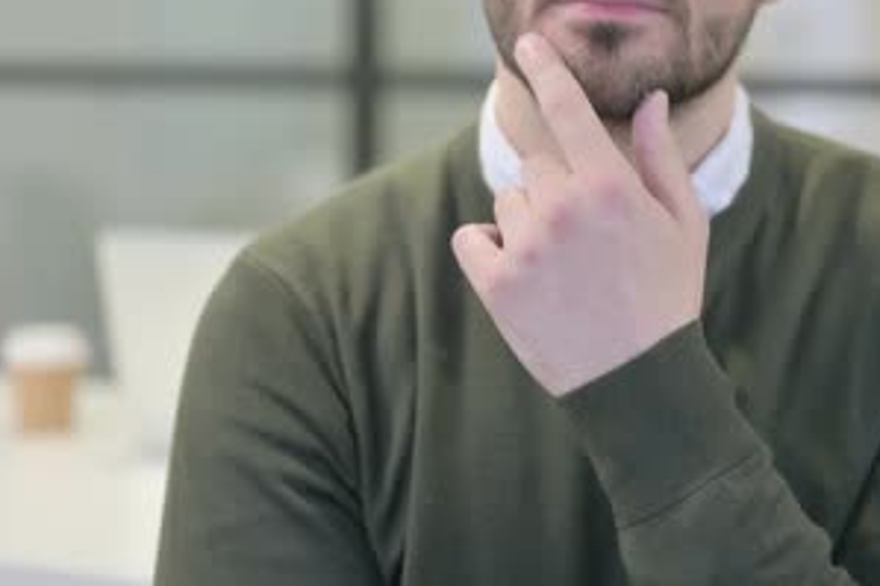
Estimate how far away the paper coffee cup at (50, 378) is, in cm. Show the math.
Edge pixels: (44, 321), (44, 434)
Physical size ≈ 14.3 cm
Apparent size = 434 − 321 = 113 px
Focal length ≈ 2110 px
Distance = focal length × physical size ÷ apparent size = 2110 × 14.3 ÷ 113 = 267.0 cm
